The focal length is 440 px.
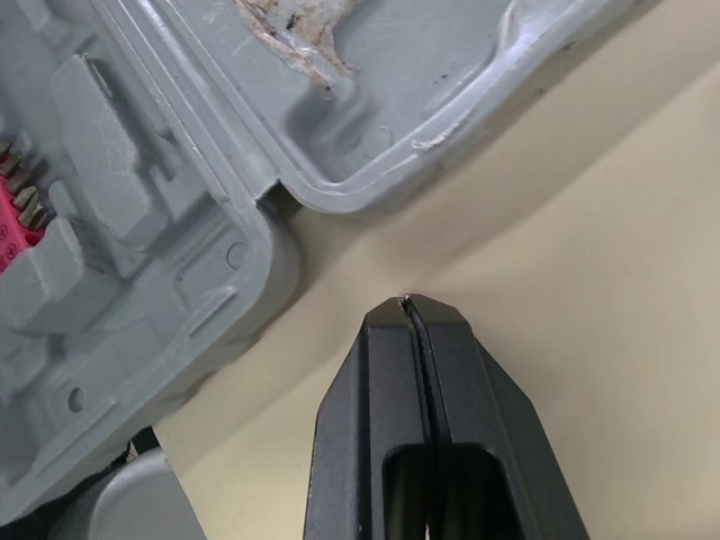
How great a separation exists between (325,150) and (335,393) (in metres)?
0.062

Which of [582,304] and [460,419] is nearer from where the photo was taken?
[460,419]

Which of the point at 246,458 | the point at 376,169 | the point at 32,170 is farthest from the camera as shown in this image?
the point at 32,170

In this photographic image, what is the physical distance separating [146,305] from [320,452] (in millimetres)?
90

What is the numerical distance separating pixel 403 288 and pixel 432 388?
4.0cm

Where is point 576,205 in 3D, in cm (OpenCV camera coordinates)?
(4.5, -1.4, 9.3)

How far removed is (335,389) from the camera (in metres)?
0.068

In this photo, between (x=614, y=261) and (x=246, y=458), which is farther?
(x=246, y=458)

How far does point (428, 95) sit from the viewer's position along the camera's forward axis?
10.5 centimetres

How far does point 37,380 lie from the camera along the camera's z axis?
0.137 m

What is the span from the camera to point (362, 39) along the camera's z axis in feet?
0.363

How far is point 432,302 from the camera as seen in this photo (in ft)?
0.304

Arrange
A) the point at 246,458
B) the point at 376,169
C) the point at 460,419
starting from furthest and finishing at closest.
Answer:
the point at 246,458 > the point at 376,169 > the point at 460,419

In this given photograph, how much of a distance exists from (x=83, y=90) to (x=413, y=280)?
10.9 centimetres

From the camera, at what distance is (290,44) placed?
0.106 m

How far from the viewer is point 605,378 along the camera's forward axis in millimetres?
88

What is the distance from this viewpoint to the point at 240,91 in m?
0.105

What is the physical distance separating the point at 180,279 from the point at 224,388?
0.033m

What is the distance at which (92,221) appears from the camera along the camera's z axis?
0.130 meters

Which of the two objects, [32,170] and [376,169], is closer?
[376,169]

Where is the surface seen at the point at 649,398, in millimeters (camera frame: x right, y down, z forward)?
(57, 25, 86)

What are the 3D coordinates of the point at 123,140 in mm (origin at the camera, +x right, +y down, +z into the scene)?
(-66, -36, 121)

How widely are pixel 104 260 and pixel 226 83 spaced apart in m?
0.063
